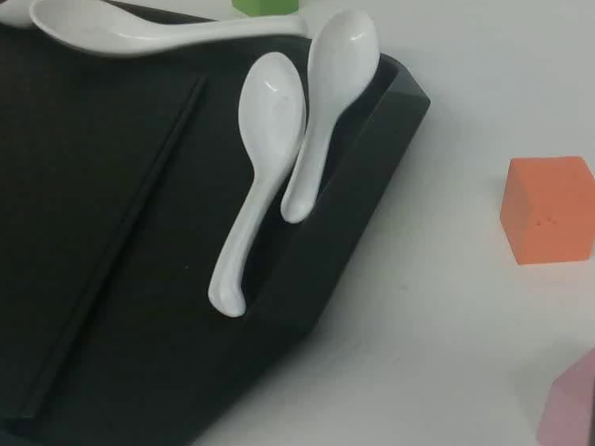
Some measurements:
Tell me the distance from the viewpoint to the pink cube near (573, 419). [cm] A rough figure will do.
23
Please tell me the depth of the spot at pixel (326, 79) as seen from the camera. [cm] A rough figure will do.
37
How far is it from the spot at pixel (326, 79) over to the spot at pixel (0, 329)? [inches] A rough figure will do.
8
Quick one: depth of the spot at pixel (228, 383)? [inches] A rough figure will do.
10
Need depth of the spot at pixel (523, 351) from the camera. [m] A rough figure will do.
0.28
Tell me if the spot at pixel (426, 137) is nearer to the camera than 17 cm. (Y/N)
N
